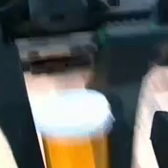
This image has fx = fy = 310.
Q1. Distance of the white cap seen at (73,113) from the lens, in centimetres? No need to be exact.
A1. ~11cm

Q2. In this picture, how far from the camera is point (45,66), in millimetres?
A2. ~164mm

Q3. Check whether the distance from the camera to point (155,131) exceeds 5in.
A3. nope

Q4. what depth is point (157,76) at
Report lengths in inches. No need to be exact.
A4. ~19in

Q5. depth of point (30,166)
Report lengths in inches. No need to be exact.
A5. ~5in

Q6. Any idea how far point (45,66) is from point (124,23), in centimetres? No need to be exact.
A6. ~5cm

